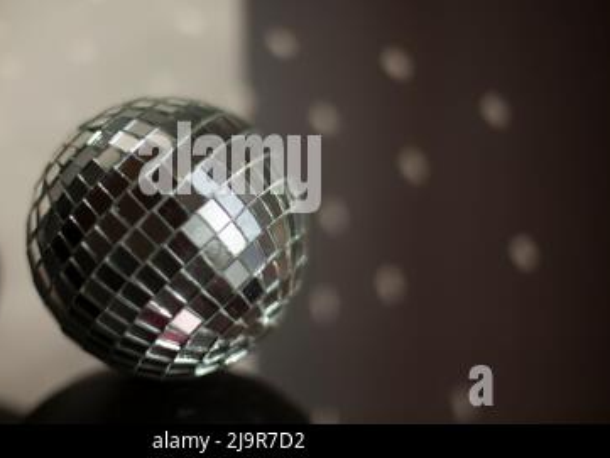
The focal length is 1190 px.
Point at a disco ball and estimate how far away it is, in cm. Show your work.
Location: (163, 244)
Edge pixels: (61, 146), (261, 335)
Size in pixels = √((261 − 61)² + (335 − 146)²) = 275 px
Physical size ≈ 7.8 cm
Depth = focal length × physical size / size in pixels = 1190 × 7.8 / 275 = 33.8 cm
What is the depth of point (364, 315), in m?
0.440
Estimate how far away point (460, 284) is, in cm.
43.8
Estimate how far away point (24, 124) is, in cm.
43.4
